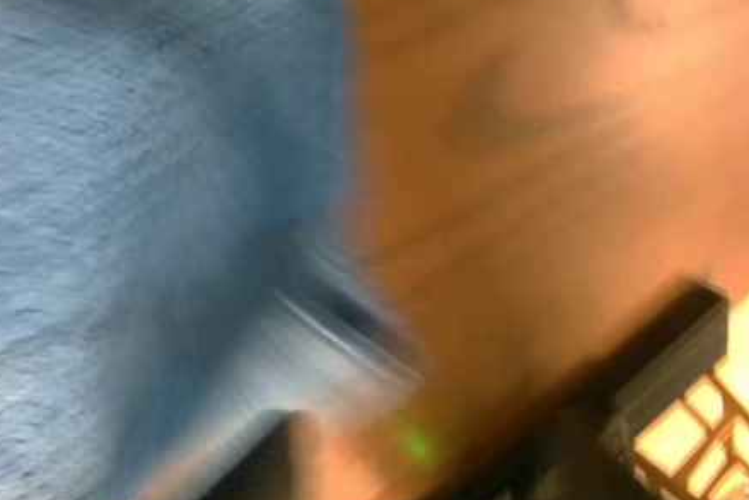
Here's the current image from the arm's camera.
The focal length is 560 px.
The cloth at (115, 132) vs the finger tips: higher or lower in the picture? In the picture, the cloth at (115, 132) appears higher than the finger tips.
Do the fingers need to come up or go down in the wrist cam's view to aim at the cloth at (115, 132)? Up from the camera's view.
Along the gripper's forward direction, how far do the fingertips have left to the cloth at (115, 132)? The cloth at (115, 132) is 74 mm ahead.
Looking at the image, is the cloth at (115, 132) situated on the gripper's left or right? I'm going with left.
